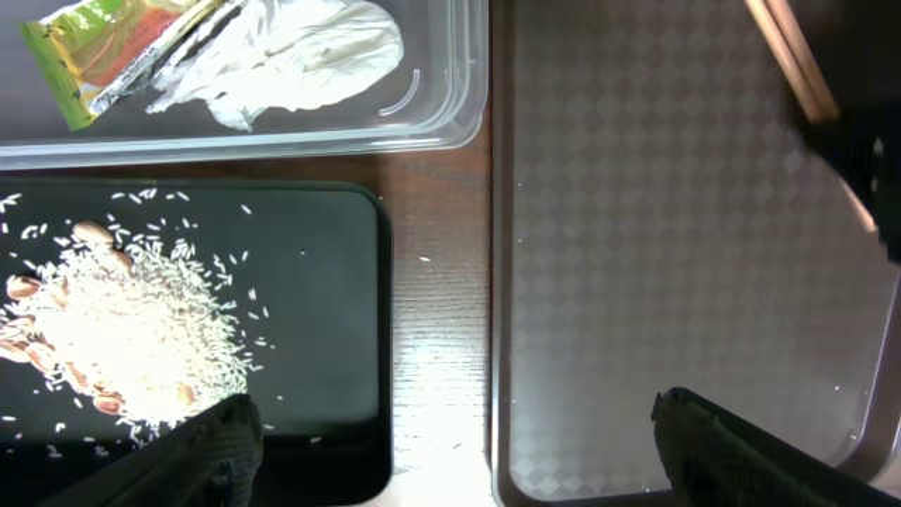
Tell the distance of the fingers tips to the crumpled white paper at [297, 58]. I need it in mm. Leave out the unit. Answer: 187
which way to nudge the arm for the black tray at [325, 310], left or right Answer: left
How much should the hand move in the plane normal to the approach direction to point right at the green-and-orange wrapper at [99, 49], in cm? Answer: 16 left, 7 up
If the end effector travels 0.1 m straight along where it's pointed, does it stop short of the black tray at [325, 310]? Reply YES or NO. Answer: YES
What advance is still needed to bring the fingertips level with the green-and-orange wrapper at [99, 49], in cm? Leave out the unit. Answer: 15
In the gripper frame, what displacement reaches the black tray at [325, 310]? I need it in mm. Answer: 75 left, 77 down, 159 forward
